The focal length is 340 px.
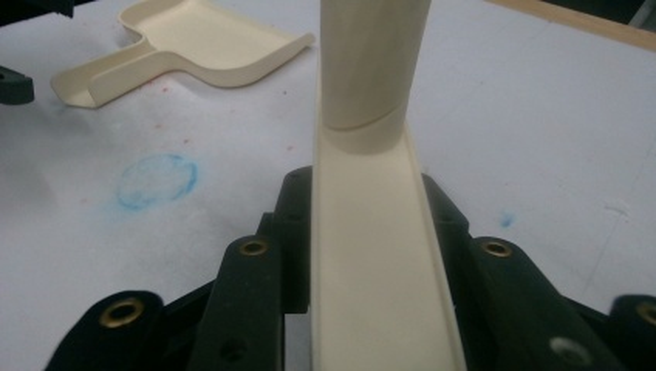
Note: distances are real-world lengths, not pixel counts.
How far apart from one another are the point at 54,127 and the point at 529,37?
16.37 inches

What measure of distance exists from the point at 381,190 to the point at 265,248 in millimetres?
33

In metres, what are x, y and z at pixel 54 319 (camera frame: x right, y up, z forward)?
(-0.127, -0.063, 0.156)

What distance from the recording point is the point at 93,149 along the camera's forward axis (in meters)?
0.227

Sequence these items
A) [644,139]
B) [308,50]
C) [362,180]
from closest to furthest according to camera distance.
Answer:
[362,180], [644,139], [308,50]

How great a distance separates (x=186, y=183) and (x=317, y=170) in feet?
0.470

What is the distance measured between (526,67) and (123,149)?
33.0cm

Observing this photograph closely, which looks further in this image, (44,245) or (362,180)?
(44,245)

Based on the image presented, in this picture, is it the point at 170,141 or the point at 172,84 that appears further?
the point at 172,84

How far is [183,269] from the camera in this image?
0.171 meters

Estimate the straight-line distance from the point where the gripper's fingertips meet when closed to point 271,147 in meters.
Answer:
0.129

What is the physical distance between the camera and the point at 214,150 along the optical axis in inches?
8.89

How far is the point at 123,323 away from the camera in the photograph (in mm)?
56

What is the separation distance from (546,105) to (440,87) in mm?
81

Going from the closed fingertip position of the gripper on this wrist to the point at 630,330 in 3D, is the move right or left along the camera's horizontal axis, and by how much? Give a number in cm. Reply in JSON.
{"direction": "right", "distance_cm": 4.2}

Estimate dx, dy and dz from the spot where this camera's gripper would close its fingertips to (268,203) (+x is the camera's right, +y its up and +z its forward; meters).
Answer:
(-0.043, -0.004, 0.085)

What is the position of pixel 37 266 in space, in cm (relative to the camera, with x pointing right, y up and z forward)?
(-15.0, -4.2, 17.3)

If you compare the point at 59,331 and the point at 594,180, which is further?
the point at 594,180

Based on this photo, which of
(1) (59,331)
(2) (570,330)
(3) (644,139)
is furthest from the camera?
(3) (644,139)

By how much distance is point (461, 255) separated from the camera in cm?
7.5

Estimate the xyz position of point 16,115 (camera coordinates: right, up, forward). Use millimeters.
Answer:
(-234, 53, 251)

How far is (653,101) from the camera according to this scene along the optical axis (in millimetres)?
261

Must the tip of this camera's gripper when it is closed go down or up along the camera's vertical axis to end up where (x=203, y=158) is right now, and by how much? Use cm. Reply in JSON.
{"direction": "up", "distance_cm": 2.4}

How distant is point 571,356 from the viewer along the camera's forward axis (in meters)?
0.047

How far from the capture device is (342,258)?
0.075 metres

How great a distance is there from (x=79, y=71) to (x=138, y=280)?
0.181 metres

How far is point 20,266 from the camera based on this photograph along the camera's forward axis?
173mm
